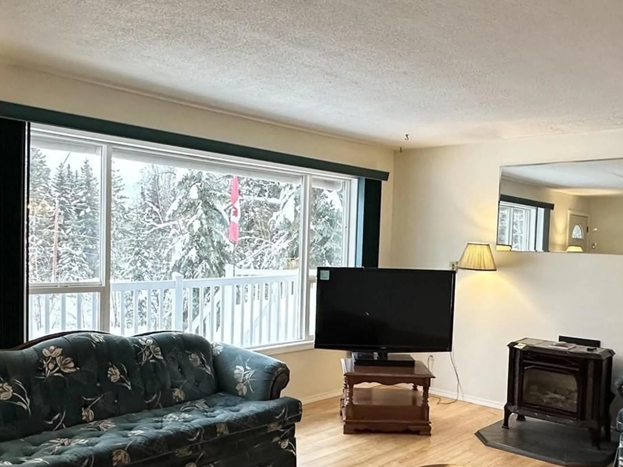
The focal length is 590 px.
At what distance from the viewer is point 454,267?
17.4 ft

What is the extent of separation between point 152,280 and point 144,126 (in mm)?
1056

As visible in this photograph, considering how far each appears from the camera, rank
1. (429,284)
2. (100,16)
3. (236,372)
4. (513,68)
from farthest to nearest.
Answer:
1. (429,284)
2. (236,372)
3. (513,68)
4. (100,16)

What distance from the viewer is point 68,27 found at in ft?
9.12

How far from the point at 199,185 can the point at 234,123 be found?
532 millimetres

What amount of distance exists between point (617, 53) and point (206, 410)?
2.83m

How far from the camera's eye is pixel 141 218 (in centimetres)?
413

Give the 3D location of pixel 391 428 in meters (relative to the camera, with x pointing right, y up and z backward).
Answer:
(0.61, -1.49, -4.38)

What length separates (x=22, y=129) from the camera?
11.1 feet

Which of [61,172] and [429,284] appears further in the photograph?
[429,284]

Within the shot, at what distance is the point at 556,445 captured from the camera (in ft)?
13.5

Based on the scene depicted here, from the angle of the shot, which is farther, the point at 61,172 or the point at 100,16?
the point at 61,172

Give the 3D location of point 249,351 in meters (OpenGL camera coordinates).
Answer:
(-0.42, -0.80, -3.98)

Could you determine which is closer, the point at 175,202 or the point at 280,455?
the point at 280,455

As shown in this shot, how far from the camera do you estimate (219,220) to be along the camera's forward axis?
4.61 meters

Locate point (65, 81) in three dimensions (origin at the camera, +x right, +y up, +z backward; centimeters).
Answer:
(-145, 89, -363)

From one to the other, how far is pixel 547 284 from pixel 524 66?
239 cm

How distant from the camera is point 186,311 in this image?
4.40 metres

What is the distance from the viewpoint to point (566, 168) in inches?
187

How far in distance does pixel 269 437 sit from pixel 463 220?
2.90 metres

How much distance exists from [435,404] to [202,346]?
242 cm

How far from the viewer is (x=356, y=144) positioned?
553cm

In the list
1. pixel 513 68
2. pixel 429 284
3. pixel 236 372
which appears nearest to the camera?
pixel 513 68
